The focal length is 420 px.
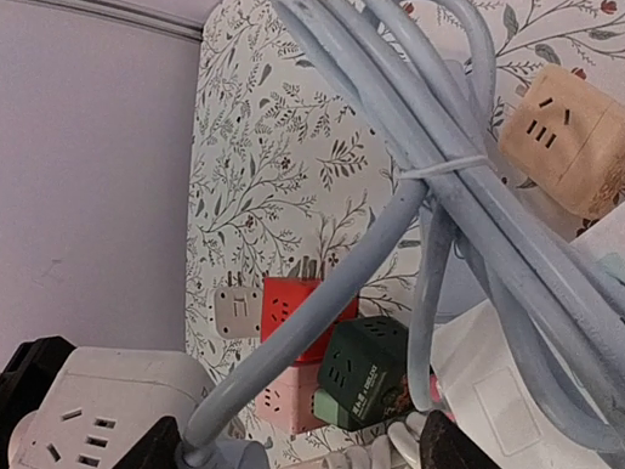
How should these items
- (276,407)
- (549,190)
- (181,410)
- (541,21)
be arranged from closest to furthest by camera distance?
(181,410) → (549,190) → (541,21) → (276,407)

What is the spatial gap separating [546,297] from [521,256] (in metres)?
0.011

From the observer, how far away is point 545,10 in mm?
219

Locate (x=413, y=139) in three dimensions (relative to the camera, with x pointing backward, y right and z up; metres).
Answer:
(-0.096, 0.024, 0.023)

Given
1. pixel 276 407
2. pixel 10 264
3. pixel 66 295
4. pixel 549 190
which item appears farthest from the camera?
pixel 66 295

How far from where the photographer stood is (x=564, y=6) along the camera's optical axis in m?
0.208

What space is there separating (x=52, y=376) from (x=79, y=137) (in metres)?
0.540

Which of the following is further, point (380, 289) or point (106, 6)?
point (106, 6)

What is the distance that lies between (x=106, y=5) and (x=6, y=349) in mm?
589

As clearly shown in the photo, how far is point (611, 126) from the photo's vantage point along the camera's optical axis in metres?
0.148

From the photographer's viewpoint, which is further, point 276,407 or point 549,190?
point 276,407

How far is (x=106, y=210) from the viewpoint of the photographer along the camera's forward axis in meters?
0.603

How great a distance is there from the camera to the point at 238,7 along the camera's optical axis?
56.4cm

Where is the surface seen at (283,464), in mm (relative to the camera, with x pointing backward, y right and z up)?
(-406, -30, -252)

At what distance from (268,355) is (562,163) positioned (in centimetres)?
16.2

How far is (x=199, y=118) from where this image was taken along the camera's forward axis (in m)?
0.635

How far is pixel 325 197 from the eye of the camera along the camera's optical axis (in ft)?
1.260

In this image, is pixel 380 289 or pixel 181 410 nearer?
pixel 181 410

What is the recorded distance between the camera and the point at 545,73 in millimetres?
173

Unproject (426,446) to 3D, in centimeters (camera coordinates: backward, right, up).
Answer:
(-9.2, 2.9, -5.3)

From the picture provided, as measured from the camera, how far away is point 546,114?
17.3 centimetres

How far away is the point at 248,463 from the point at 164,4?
0.739 metres

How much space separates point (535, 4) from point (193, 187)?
53.3 cm
